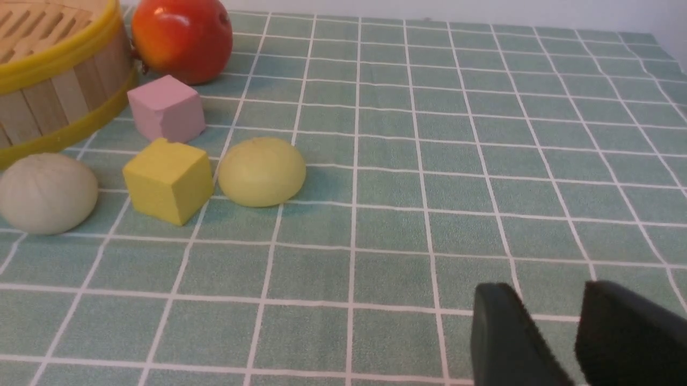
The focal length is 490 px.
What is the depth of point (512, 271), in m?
0.29
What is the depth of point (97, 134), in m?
0.37
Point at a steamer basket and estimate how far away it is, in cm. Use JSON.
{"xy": [67, 68], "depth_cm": 33.0}
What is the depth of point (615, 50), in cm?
53.7
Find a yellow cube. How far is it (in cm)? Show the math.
Position in the image: (168, 175)
Edge pixels: (125, 166), (211, 194)
Span in the image = sqrt((211 - 125)^2 + (194 - 166)^2) = 90 px
Real span ≈ 5.5 cm
Depth = focal length * real span / span in the image = 490 * 5.5 / 90 = 29.9 cm
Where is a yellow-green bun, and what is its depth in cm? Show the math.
Position in the image: (261, 173)
Edge pixels: (218, 172), (305, 172)
Span in the image = 305 - 218 = 87 px
Real span ≈ 5.5 cm
Depth = focal length * real span / span in the image = 490 * 5.5 / 87 = 31.0 cm
